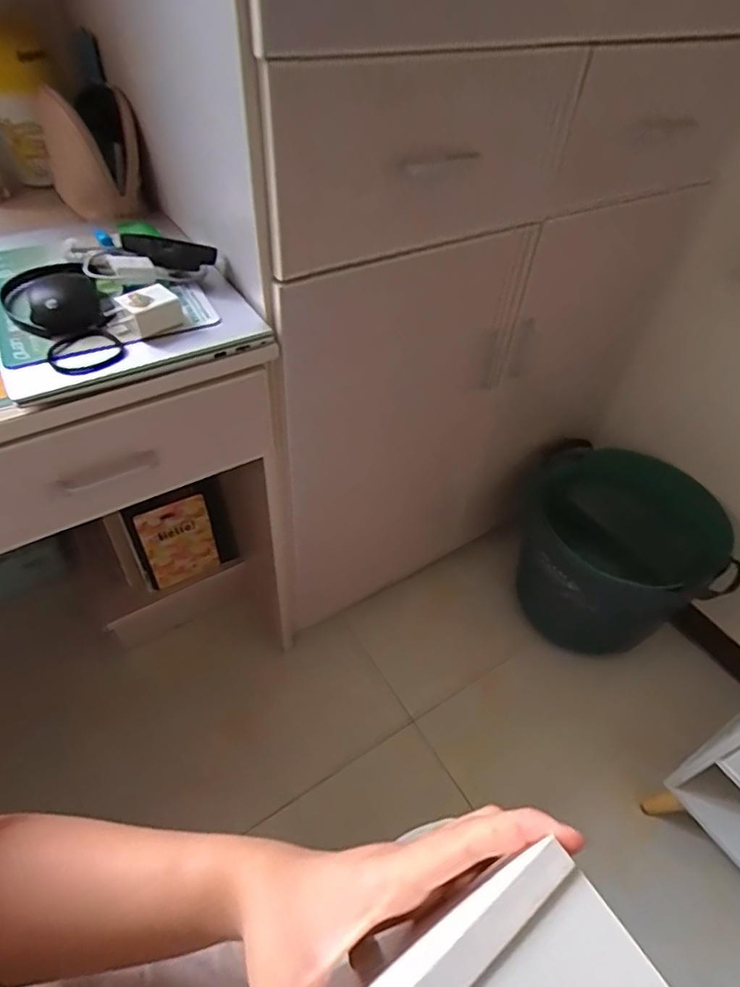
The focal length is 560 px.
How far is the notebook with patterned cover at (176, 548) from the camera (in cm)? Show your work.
Endpoints: (162, 504), (189, 582)
Actual size ~ 15.6 cm
Size in pixels = sqrt((189 - 162)**2 + (582 - 504)**2) = 83 px
Depth = focal length * actual size / size in pixels = 560 * 15.6 / 83 = 105.3 cm
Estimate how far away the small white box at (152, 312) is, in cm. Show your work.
Endpoints: (111, 323), (180, 304)
Actual size ~ 7.4 cm
Size in pixels = sqrt((180 - 111)**2 + (323 - 304)**2) = 72 px
Depth = focal length * actual size / size in pixels = 560 * 7.4 / 72 = 57.6 cm
